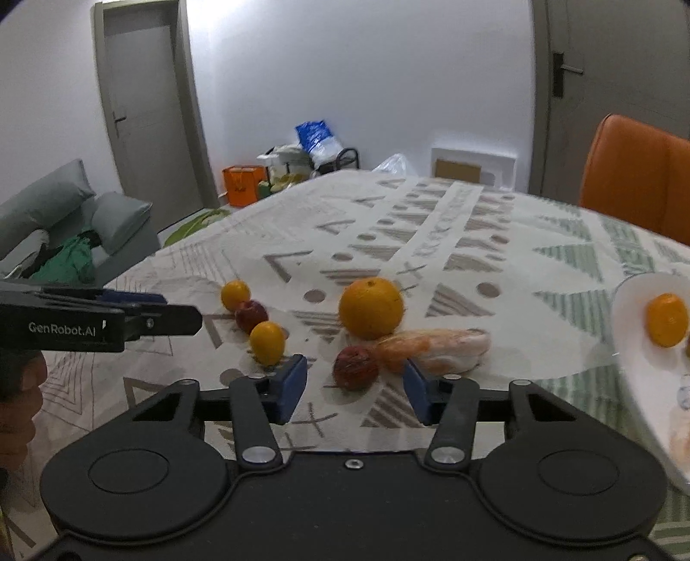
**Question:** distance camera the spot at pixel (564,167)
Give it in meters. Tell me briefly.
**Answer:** I'd estimate 1.23 m.

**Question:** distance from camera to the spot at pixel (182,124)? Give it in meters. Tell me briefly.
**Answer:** The spot at pixel (182,124) sits about 2.15 m away.

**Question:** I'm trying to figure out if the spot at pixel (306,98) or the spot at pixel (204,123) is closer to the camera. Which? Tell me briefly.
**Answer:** Looks like the spot at pixel (306,98).

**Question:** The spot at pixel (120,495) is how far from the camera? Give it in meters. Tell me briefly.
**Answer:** I'd estimate 0.04 m.

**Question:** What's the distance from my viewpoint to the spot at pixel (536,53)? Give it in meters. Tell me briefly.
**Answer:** The depth is 1.01 m.

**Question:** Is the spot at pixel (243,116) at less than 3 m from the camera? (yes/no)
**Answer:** yes

